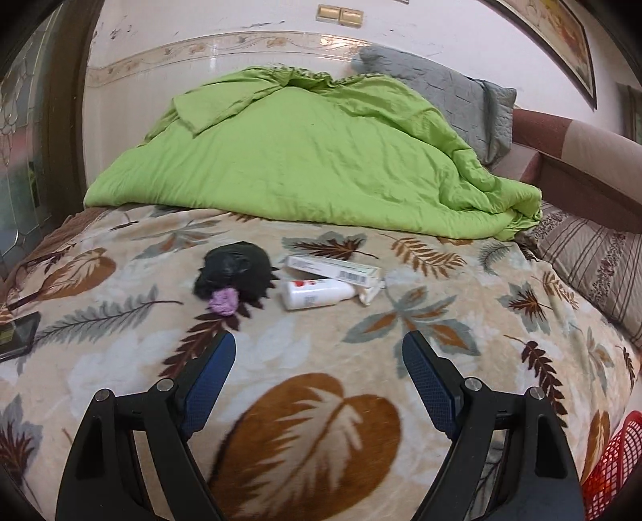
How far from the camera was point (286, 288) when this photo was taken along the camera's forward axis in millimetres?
253

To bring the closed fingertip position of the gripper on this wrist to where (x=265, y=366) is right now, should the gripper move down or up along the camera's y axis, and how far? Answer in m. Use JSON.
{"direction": "down", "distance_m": 0.049}

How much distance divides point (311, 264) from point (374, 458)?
0.22 meters

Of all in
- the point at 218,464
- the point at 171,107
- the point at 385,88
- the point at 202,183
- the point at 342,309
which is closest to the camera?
the point at 218,464

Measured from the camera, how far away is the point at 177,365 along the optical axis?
0.560ft

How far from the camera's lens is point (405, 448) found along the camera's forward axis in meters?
0.13

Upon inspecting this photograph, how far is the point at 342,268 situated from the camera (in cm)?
28.6

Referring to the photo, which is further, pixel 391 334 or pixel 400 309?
pixel 400 309

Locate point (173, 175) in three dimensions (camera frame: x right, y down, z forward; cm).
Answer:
(-30.2, -18.8, 41.9)

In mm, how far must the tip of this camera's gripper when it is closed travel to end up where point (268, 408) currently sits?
83

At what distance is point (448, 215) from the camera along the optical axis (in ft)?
1.69

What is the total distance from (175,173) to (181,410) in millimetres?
502

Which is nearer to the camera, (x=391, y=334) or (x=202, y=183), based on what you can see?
(x=391, y=334)

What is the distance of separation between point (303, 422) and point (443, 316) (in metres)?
0.21

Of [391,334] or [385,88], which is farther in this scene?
[385,88]

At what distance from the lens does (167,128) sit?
0.48 metres

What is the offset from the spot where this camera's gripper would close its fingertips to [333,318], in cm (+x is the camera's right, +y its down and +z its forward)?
(1.5, 2.0, 12.8)

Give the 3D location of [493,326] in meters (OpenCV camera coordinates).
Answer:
(0.226, 0.077, 0.256)

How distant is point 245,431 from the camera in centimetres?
13.6

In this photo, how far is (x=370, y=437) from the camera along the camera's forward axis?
0.469ft

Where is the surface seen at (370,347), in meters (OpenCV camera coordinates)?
(0.049, 0.078, 0.227)

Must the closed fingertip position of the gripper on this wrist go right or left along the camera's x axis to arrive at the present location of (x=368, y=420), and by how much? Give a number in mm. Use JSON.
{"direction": "right", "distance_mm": 37}

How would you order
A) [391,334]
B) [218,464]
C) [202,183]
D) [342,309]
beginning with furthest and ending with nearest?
1. [202,183]
2. [342,309]
3. [391,334]
4. [218,464]

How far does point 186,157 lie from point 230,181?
12.4 centimetres

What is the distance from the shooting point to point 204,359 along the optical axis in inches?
3.34

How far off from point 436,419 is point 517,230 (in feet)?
2.35

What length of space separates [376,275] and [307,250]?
0.12 metres
